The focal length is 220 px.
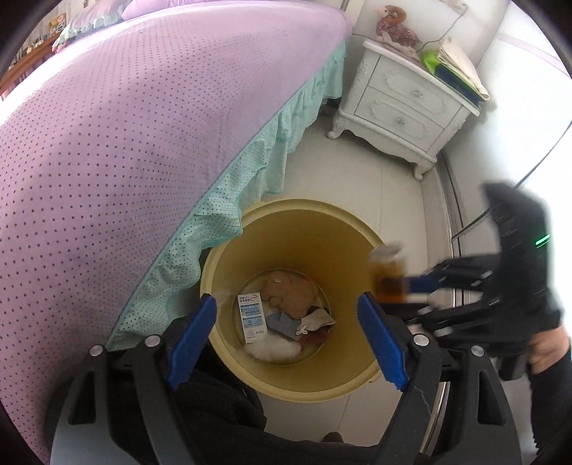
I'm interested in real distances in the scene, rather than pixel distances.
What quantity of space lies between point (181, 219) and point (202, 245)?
0.222 ft

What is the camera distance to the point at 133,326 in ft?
0.46

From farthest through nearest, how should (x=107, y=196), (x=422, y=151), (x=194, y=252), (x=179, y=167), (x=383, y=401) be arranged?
1. (x=422, y=151)
2. (x=383, y=401)
3. (x=194, y=252)
4. (x=179, y=167)
5. (x=107, y=196)

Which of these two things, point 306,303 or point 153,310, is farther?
point 306,303

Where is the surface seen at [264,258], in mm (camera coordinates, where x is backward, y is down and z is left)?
(-434, 38, 45)

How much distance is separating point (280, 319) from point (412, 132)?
0.81m

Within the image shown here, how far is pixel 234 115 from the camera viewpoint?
0.557 ft

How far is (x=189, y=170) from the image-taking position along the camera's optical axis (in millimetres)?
145

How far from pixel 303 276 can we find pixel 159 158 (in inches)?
17.31

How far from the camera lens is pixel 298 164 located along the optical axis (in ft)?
2.43

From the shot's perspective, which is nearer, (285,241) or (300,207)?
(300,207)

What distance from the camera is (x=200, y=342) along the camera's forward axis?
0.09m

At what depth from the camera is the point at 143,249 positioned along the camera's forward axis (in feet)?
0.41

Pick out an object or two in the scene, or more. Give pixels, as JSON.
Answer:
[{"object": "bed", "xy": [107, 143]}]

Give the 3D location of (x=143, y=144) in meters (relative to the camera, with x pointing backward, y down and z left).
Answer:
(-0.086, -0.048, 0.073)

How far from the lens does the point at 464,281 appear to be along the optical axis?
5.93 inches

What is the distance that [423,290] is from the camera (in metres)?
0.17

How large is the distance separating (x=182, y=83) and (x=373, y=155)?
3.021ft
